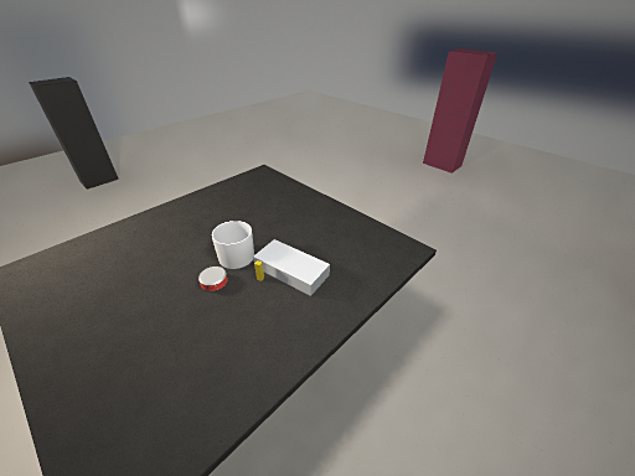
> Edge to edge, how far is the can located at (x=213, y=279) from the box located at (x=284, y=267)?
3.9 inches.
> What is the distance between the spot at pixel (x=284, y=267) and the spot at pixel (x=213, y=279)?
8.9 inches.
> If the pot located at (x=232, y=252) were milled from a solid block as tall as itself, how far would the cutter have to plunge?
4.1 inches.
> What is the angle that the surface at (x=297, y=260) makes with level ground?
0 deg.
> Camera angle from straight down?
52 deg.
